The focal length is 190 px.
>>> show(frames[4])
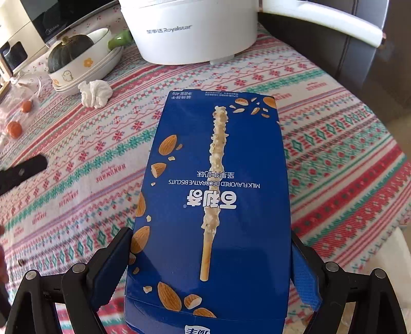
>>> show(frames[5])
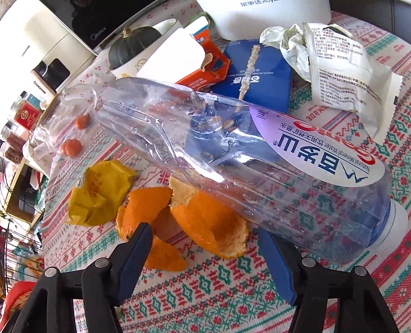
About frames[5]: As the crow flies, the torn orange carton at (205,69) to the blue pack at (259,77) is 5 centimetres.
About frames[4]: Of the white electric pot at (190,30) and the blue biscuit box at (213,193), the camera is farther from the white electric pot.
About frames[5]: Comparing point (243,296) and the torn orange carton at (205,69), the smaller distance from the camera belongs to point (243,296).
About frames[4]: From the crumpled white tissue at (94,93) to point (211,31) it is 19 centimetres.
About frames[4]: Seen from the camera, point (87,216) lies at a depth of 18 centimetres.
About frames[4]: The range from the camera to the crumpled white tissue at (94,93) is 24 centimetres.
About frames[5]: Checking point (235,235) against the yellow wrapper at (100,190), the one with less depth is point (235,235).
